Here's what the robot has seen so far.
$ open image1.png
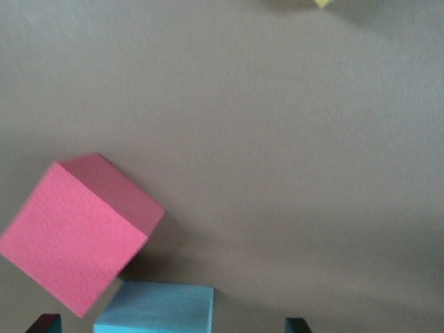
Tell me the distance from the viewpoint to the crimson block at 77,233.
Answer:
18.5 cm
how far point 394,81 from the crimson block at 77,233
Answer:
19.5 cm
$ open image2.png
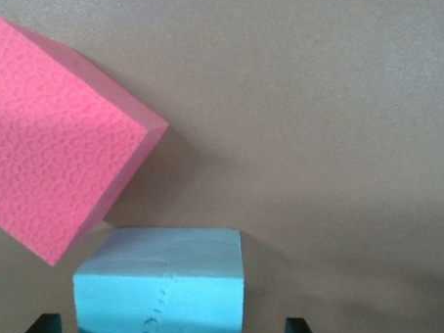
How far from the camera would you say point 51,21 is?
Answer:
17.2 cm
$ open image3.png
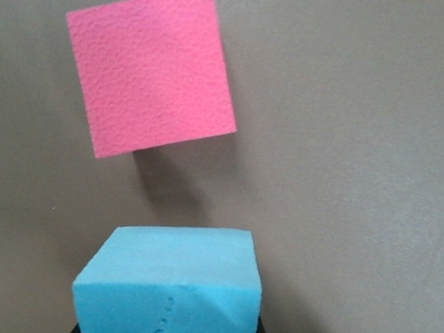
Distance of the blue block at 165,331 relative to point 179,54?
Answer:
10.2 cm
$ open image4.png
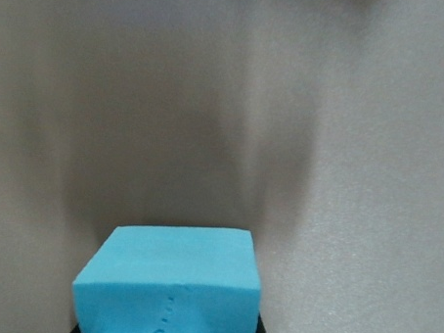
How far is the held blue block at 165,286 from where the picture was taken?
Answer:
11.4 cm
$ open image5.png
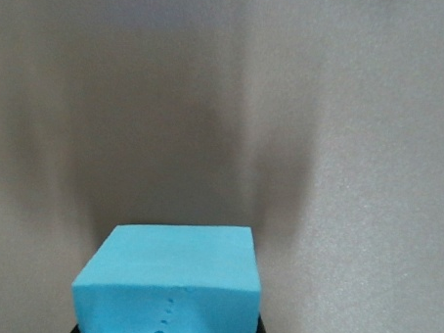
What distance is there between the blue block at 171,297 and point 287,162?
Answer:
7.6 cm
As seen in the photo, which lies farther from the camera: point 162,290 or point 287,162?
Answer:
Point 287,162
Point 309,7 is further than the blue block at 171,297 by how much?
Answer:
3.3 cm
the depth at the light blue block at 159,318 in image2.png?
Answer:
12.8 cm
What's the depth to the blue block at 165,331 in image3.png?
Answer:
11.7 cm
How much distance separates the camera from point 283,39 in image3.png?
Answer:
20.7 cm
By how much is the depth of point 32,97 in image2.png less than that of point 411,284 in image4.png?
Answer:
5.3 cm
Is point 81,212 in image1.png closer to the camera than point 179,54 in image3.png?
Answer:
Nope
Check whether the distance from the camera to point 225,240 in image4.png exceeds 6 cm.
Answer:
Yep
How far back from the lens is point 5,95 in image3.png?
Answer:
21.5 cm
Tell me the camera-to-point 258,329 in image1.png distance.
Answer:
25.0 cm
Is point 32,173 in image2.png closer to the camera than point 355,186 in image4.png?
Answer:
Yep
